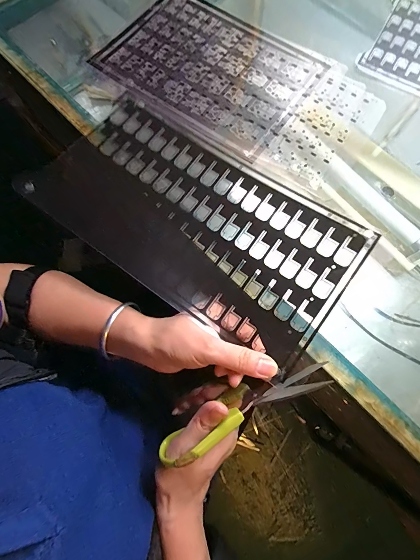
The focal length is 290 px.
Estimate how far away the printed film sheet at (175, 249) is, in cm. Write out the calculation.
Opposite edges: (23, 175), (317, 334)
True size ≈ 32.0 cm
Apparent size = √((317 − 23)² + (334 − 175)²) = 334 px
Depth = focal length × true size ÷ apparent size = 290 × 32.0 ÷ 334 = 27.8 cm
